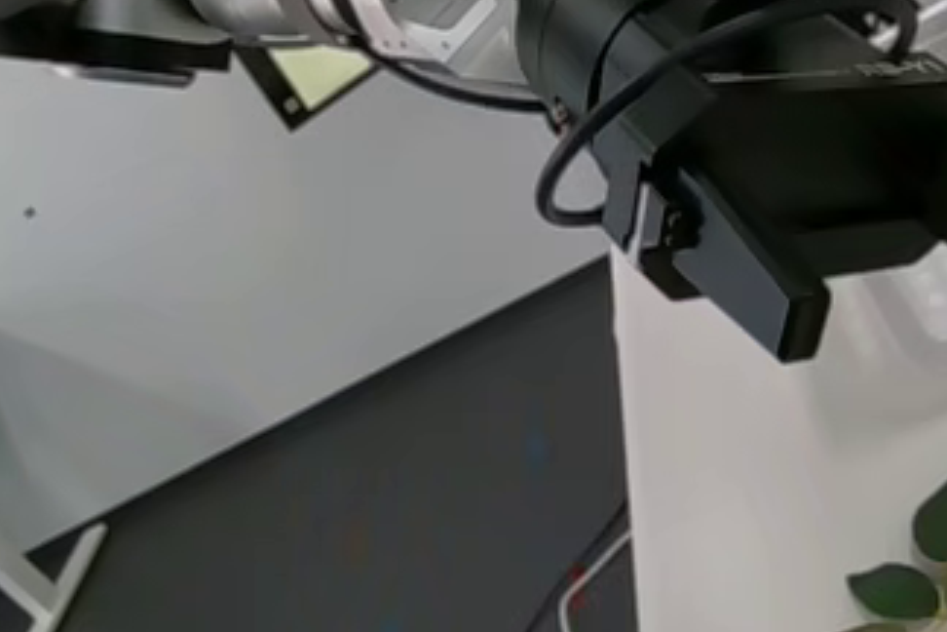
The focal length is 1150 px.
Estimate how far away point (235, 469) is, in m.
3.00
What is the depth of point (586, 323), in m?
2.65
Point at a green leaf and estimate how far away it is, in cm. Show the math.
Pixel: (892, 589)
Opposite edges: (852, 591), (936, 591)
Size in the image = 936 - 852 = 84 px
True size ≈ 4.4 cm
Depth = focal length · true size / size in the image = 1150 · 4.4 / 84 = 60.2 cm
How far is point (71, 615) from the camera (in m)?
2.84
